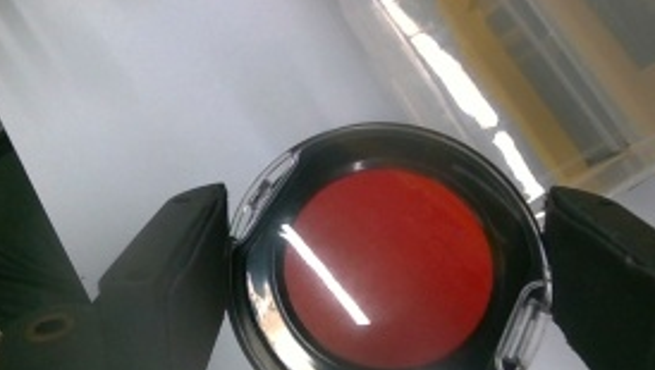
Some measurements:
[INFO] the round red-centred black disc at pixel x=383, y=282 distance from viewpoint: 0.087 metres
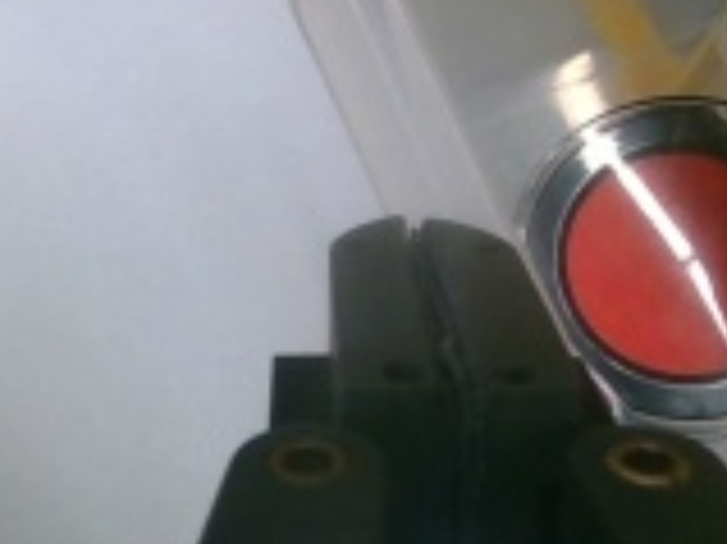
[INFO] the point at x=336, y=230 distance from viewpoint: 0.314 metres
